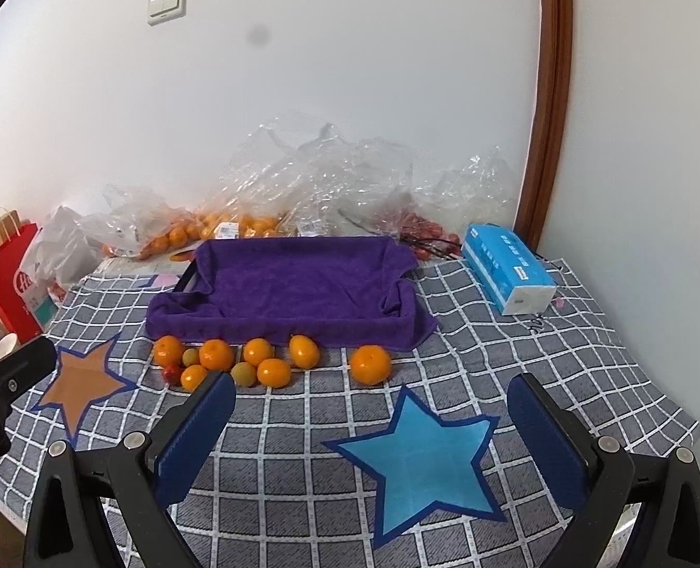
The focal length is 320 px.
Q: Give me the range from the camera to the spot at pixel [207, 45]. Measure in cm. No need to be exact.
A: Depth: 44 centimetres.
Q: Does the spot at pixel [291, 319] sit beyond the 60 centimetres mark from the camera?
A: No.
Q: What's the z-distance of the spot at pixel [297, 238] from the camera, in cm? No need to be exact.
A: It's 52 centimetres away.
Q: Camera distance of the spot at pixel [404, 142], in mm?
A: Looks like 588 millimetres.
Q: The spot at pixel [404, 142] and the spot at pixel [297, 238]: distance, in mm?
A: It's about 291 millimetres.
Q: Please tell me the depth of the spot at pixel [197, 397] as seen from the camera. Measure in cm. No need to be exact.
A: The spot at pixel [197, 397] sits about 9 centimetres away.
